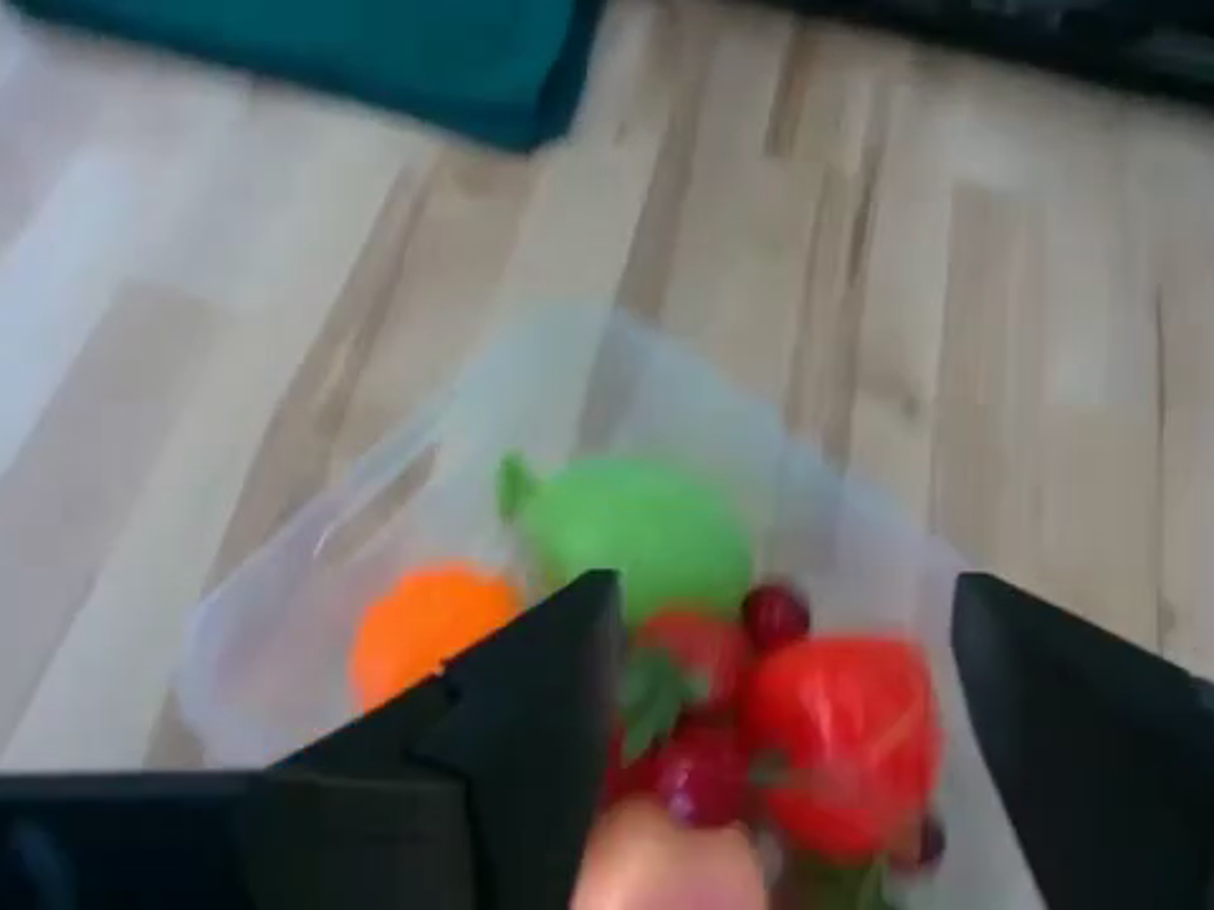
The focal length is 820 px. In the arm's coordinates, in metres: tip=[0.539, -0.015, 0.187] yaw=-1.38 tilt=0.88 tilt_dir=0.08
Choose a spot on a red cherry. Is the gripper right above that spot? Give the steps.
Red cherry: pixel (772, 605)
Spot straight below the gripper: (693, 768)
Error right in the picture ≈ 0.025 m
Error up in the picture ≈ 0.050 m
Picture right, in the arm's axes = (cos(yaw), sin(yaw)) = (cos(-1.38), sin(-1.38)) = (0.190, -0.982)
Picture up, in the arm's axes = (-sin(yaw), cos(yaw)) = (0.982, 0.190)
Move = error right * picture right + error up * picture up = 0.025 * (0.190, -0.982) + 0.050 * (0.982, 0.190) = (0.054, -0.015) m
Target = tip + move = (0.539, -0.015) + (0.054, -0.015) = (0.593, -0.030) m
Distance to move = sqrt(0.054^2 + (-0.015)^2) = 0.056 m
Lined up (within 0.02 m)? 0.056 >= 0.02, so no
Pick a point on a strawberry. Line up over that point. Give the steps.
Strawberry: pixel (840, 711)
Spot straight below the gripper: (693, 768)
Error right in the picture ≈ 0.037 m
Error up in the picture ≈ 0.012 m
Picture right, in the arm's axes = (cos(yaw), sin(yaw)) = (cos(-1.38), sin(-1.38)) = (0.190, -0.982)
Picture up, in the arm's axes = (-sin(yaw), cos(yaw)) = (0.982, 0.190)
Move = error right * picture right + error up * picture up = 0.037 * (0.190, -0.982) + 0.012 * (0.982, 0.190) = (0.019, -0.034) m
Target = tip + move = (0.539, -0.015) + (0.019, -0.034) = (0.558, -0.049) m
Distance to move = sqrt(0.019^2 + (-0.034)^2) = 0.039 m
Lined up before moving (within 0.02 m)? 0.039 >= 0.02, so no
